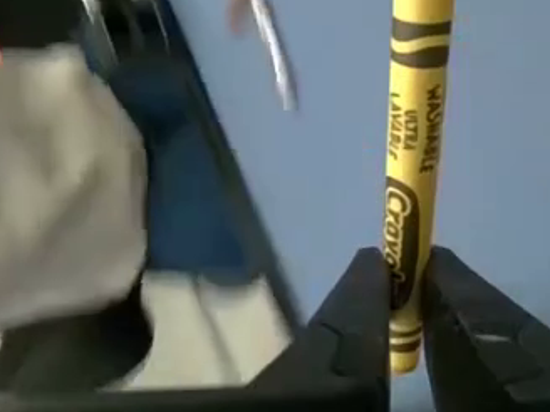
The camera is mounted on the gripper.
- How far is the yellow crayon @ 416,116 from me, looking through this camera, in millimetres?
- Approximately 80 mm.
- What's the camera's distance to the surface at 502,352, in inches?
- Close to 2.4 in.
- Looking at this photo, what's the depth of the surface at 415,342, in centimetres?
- 10.0 cm, roughly.
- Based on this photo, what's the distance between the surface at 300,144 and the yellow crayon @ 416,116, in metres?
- Approximately 0.275 m.
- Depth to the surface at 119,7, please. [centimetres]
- The camera is 40.8 cm from the surface at 119,7.
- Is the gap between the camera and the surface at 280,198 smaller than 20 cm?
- No.
